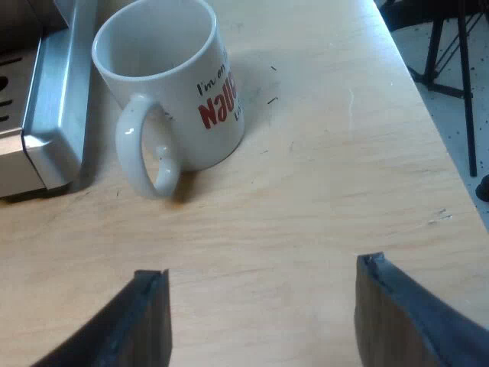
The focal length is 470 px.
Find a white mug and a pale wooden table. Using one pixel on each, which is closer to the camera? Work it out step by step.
White mug: at (172, 92), depth ≈ 28.5 cm
Pale wooden table: at (321, 192), depth ≈ 32.2 cm
Comparison: 28.5 < 32.2
Closer to the camera: white mug
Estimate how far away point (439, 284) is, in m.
0.273
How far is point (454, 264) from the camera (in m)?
0.278
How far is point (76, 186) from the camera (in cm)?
36.4
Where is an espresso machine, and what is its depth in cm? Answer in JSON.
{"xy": [53, 115], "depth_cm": 33.4}
